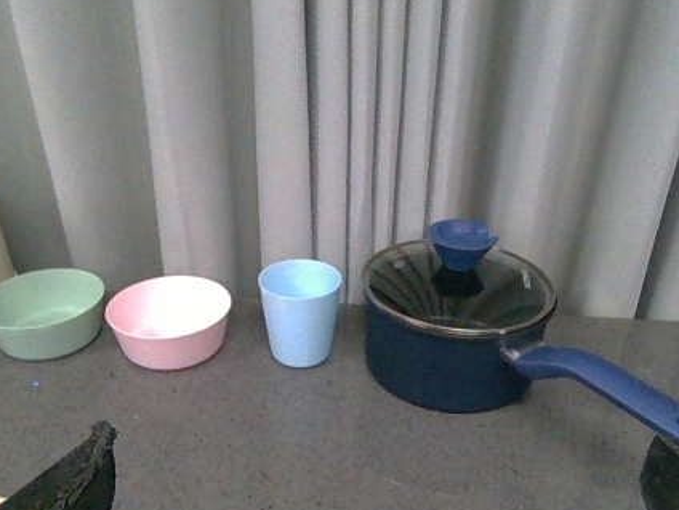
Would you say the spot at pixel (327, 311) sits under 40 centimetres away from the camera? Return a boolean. false
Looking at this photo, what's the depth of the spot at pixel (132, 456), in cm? It's roughly 48.0 centimetres from the lens.
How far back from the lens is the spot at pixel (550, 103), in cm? I'd estimate 59.9 centimetres.
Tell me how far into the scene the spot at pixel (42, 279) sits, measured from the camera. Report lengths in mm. Maybe 669 millimetres.
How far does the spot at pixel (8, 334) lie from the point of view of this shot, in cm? Roughly 57.0 centimetres from the viewpoint.
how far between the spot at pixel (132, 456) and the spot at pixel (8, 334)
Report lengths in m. About 0.188 metres apart.
